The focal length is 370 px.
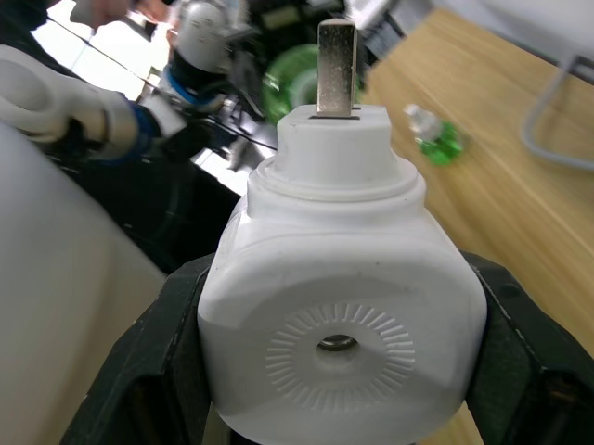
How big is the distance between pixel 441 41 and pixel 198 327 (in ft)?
1.809

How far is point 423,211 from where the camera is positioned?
0.075m

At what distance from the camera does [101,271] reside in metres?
0.226

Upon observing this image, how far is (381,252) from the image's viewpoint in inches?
2.49

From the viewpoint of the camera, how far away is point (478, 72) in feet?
1.391

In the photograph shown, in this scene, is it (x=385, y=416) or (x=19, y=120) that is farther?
(x=19, y=120)

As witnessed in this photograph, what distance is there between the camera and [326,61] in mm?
69

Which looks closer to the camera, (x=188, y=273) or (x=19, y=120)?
(x=188, y=273)

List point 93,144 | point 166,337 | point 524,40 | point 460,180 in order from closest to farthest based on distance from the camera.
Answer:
point 166,337 < point 93,144 < point 460,180 < point 524,40

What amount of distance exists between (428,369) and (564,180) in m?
0.317

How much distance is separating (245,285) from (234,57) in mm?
215

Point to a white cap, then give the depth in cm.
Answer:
(422, 122), 37.2 cm

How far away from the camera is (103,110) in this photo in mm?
314

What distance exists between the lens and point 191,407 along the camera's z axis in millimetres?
65

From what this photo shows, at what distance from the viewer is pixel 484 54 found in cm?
42.9

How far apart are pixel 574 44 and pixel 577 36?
0.014 metres

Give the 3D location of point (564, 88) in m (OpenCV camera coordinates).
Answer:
(0.257, -0.128, 0.340)

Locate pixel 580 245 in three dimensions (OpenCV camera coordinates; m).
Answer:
(0.222, 0.018, 0.278)
